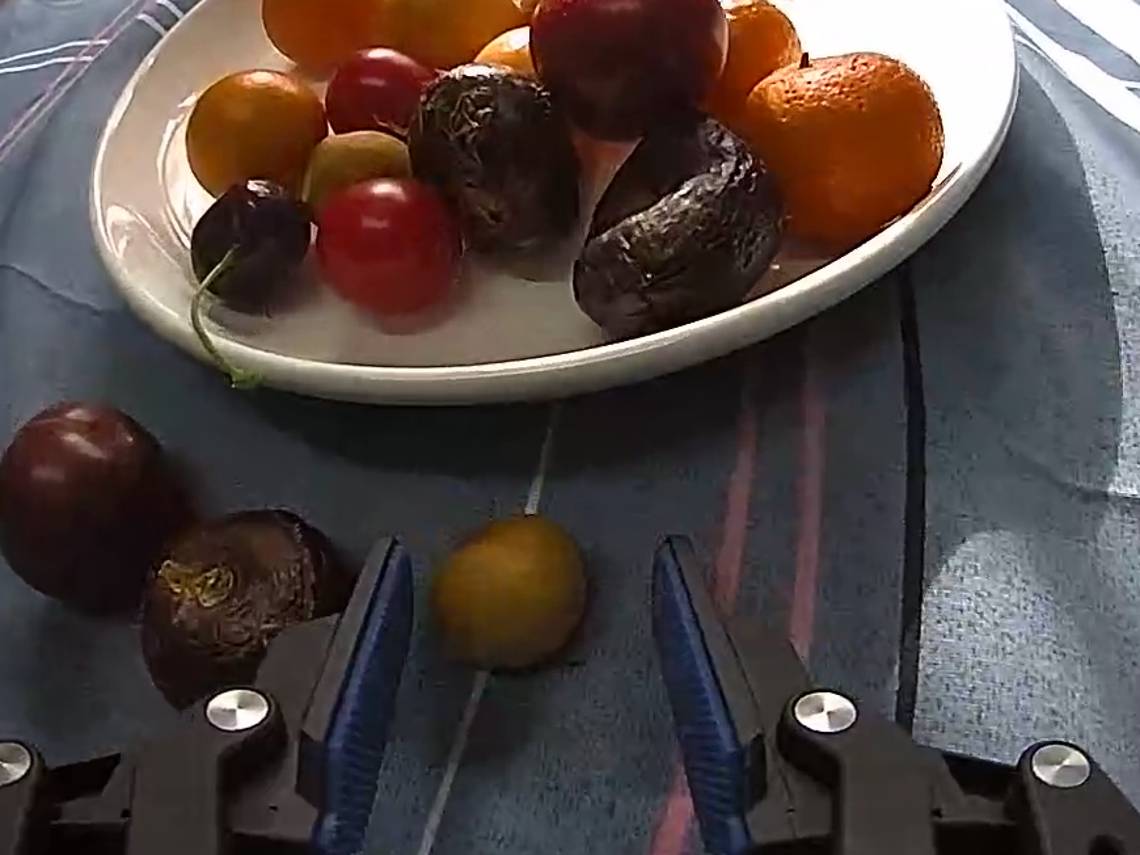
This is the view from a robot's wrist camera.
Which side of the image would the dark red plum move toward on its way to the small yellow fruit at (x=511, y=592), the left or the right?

right

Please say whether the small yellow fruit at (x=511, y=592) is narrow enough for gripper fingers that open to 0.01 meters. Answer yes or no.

no

